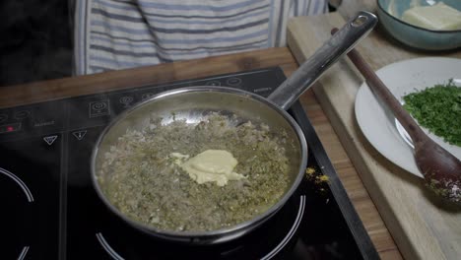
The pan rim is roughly 9 inches across.
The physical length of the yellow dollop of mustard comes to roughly 3 inches.
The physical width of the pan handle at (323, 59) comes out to 1 inch.
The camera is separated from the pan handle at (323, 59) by 32 inches.
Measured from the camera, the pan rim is 26 inches away.
